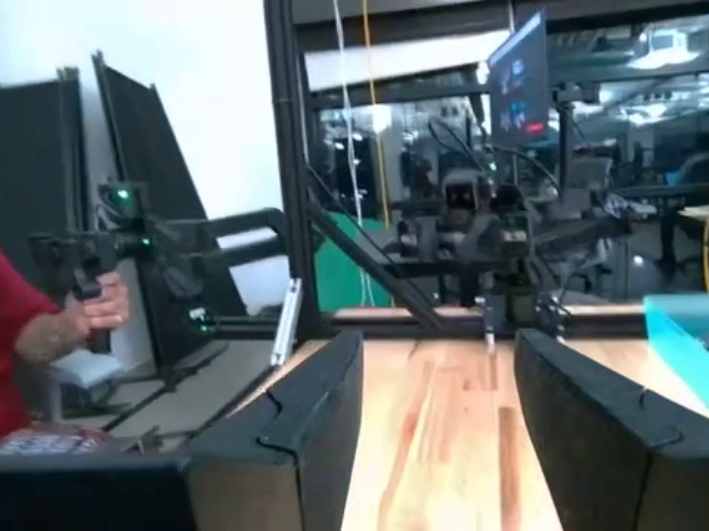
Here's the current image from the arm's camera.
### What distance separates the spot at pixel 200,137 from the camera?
Somewhere near 266.4 centimeters.

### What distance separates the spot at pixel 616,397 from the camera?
Somewhere near 6.9 centimeters.

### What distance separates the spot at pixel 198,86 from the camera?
Somewhere near 260.4 centimeters.

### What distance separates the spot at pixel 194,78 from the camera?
Somewhere near 259.3 centimeters.

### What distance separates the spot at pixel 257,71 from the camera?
Somewhere near 258.7 centimeters.

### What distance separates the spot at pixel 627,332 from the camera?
Somewhere near 69.9 centimeters.

